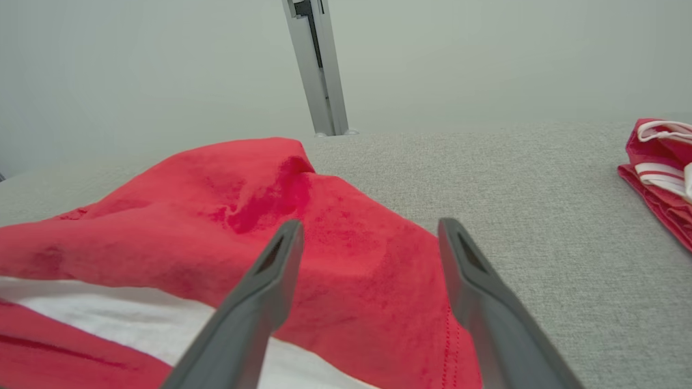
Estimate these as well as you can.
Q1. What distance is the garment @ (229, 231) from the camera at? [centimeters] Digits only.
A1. 19.2

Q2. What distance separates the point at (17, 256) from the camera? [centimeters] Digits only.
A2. 17.1

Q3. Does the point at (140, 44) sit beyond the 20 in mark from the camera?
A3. yes

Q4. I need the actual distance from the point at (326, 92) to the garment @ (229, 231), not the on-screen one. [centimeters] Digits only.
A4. 56.7

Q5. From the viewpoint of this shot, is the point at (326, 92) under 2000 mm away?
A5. yes

